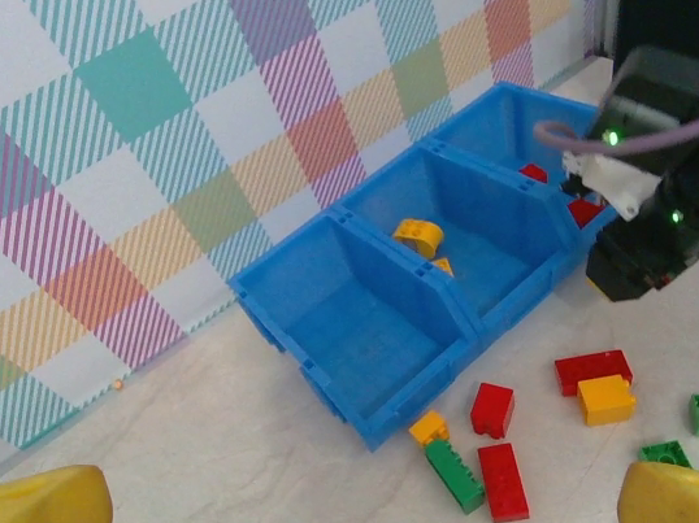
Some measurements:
Input: How long does the red lego located at (500, 473) measure from end to end? In mm, please. Reply in plain English.
Output: The maximum extent of the red lego located at (500, 473) is roughly 65mm.
Input: Give me the width of the red lego located at (500, 473), please. In mm, please. Reply in plain English.
Output: The width across the red lego located at (500, 473) works out to 32mm.
Input: Estimate the camera's range to the red lego located at (500, 473). In mm, please. Reply in plain English.
Output: From the viewpoint of this photo, the red lego located at (500, 473) is 453mm away.
Input: Checking: how far is the blue tray located at (382, 330) from the red lego located at (500, 473)? In mm, please. Reply in plain English.
Output: The real-world distance between the blue tray located at (382, 330) and the red lego located at (500, 473) is approximately 223mm.
